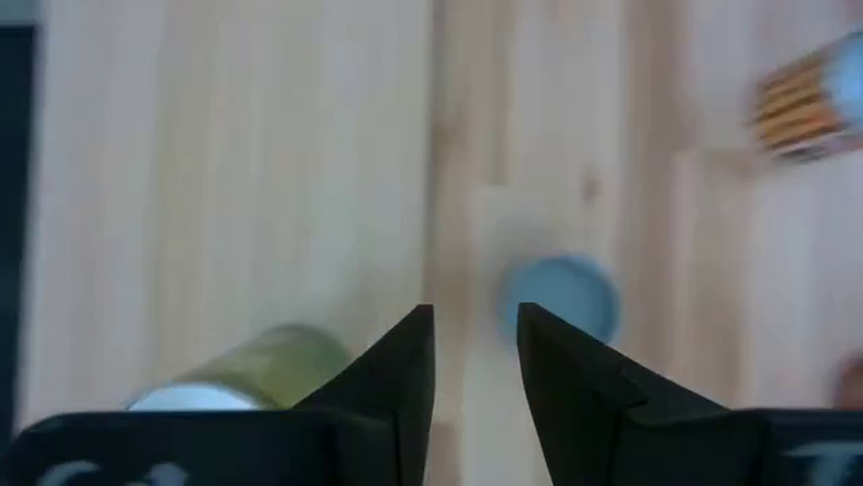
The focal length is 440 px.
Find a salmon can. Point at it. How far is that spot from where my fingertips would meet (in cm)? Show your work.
Where the fingertips would meet: pixel (476, 324), depth: about 11.0 cm
Salmon can: pixel (807, 122), depth: about 24.2 cm
Ahead = object depth - fingertip depth = 24.2 - 11.0 = 13.2 cm
Right of the fingertips: about 19.8 cm
Down from the fingertips: about -8.9 cm
Total distance = sqrt(ahead^2 + right^2 + down^2) = sqrt(13.2^2 + 19.8^2 + (-8.9)^2) = 25.4 cm
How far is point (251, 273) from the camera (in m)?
0.226
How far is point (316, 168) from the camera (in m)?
0.227
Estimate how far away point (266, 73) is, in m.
0.228
